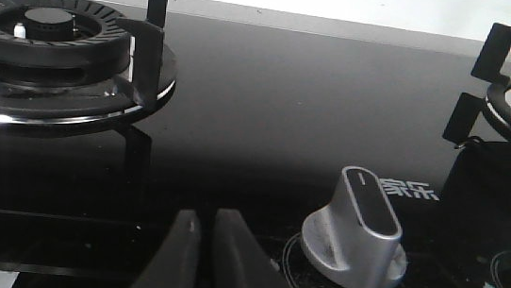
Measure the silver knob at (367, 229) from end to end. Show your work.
Actual size: about 3.7 cm
Endpoints: (330, 279), (389, 201)
Size in pixels = sqrt((389 - 330)^2 + (279 - 201)^2) = 98 px
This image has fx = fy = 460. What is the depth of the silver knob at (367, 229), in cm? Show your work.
Depth = focal length * actual size / size in pixels = 460 * 3.7 / 98 = 17.4 cm
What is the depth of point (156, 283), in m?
0.079
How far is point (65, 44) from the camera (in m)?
0.278
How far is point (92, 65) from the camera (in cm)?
28.7
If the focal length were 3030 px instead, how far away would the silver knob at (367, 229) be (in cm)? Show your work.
Depth = focal length * actual size / size in pixels = 3030 * 3.7 / 98 = 114.4 cm
